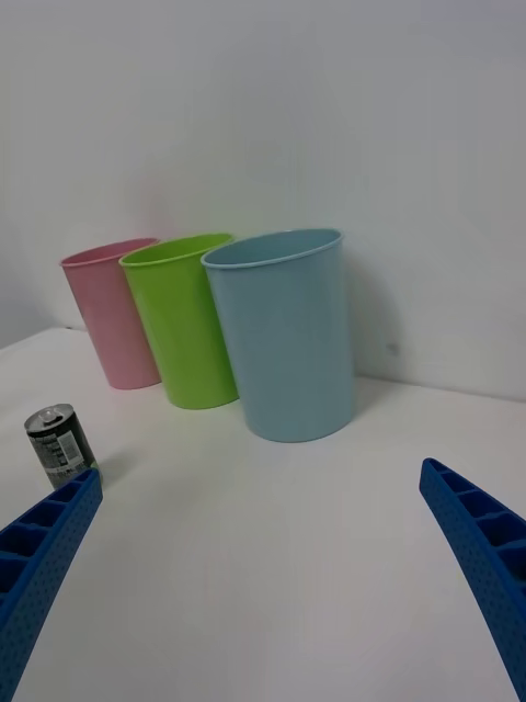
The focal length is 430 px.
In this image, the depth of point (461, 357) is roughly 53 cm.
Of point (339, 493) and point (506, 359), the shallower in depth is point (339, 493).
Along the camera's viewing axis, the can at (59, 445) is 46 cm out.
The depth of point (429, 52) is 42 cm.
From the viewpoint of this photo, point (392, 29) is 43 cm away.
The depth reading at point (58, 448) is 46 cm.
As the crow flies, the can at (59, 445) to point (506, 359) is 51 cm.
